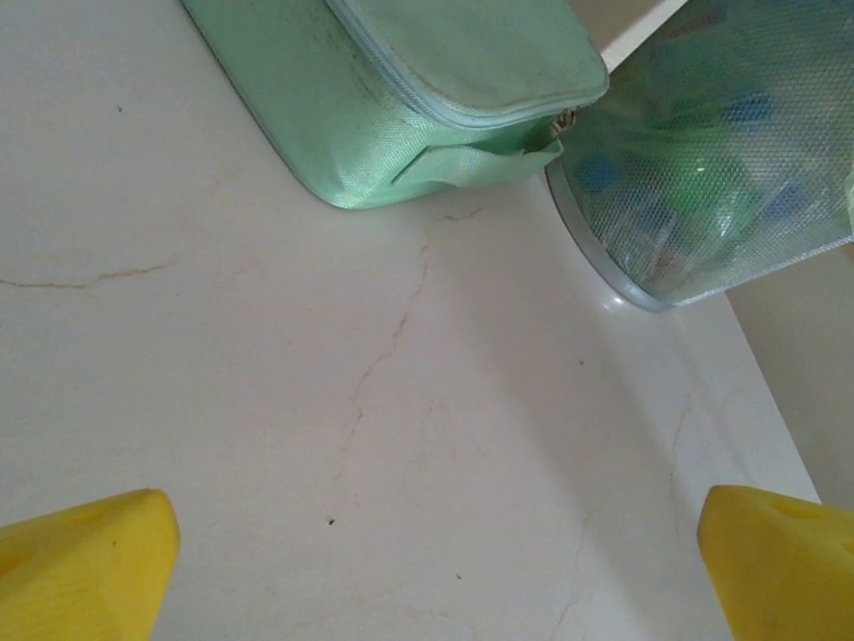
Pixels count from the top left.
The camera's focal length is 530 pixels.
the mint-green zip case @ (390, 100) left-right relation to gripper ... left
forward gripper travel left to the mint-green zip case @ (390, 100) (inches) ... 7
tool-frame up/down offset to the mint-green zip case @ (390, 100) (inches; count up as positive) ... 2
